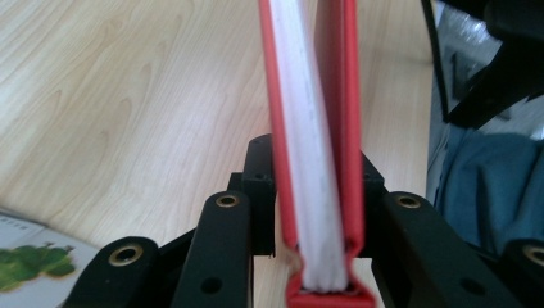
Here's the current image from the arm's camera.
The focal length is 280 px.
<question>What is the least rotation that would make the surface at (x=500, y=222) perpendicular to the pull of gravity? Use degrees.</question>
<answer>21</answer>
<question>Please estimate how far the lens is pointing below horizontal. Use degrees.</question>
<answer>65</answer>
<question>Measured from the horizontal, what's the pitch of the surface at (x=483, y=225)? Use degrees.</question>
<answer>88</answer>
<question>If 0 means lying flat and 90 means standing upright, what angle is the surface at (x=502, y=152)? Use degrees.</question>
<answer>47</answer>
